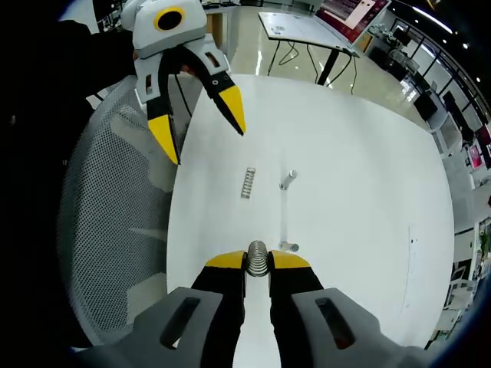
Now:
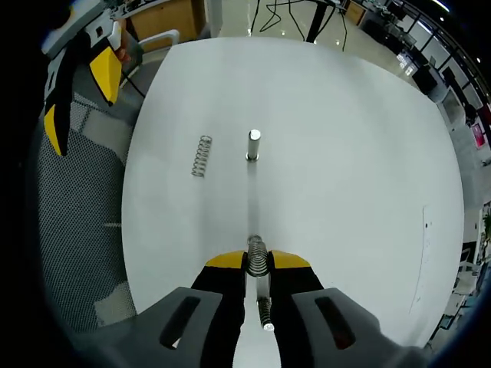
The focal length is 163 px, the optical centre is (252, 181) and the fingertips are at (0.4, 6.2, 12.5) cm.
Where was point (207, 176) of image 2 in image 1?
[251, 198]
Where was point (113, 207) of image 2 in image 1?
[159, 213]
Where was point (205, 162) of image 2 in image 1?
[251, 187]
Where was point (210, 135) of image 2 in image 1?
[254, 166]
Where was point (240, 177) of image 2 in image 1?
[274, 201]
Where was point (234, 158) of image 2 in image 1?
[271, 186]
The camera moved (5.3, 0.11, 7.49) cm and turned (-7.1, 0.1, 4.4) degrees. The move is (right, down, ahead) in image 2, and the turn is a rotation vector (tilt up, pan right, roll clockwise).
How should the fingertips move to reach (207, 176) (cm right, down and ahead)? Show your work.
Same point in image 1: (251, 198)
Lens distortion: small
Without the rotation = (251, 198) rotated by (7.1, -0.1, -4.4) degrees = (251, 178)
Shift in x = 251 - 207 = 44 px
Pixels from centre = 251 - 252 = -1 px
Depth = (focal length * move right - pixels from centre * move ahead) / shift = (163 * 5.3 - (-1) * 7.49) / 44 = (863.9 - (-7.49)) / 44 = 871.39 / 44 = 19.8 cm
Right of the camera ≈ -5.6 cm
Down from the camera ≈ -0.7 cm
Offset = (right, down, depth) - fingertips = (-5.6, -0.7, 19.8) - (0.4, 6.2, 12.5) = (-6.0, -6.9, 7.3) cm
Between the fingers? no
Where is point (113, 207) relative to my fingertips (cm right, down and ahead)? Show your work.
Same point in image 1: (159, 213)
Lens distortion: too large to triangulate
Depth ≈ 18.5 cm
Right of the camera ≈ -21.9 cm
Down from the camera ≈ 4.0 cm
Offset = (right, down, depth) - fingertips = (-21.9, 4.0, 18.5) - (0.4, 6.2, 12.5) = (-22.3, -2.2, 6.0) cm
Between the fingers? no
